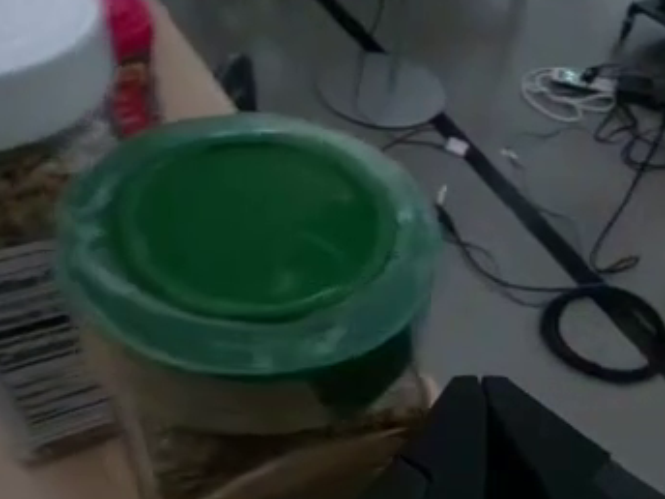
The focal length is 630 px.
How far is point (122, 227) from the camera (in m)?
0.081
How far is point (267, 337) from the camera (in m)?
0.076
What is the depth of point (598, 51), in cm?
239.2
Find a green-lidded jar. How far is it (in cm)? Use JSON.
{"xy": [250, 240], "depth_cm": 8.4}
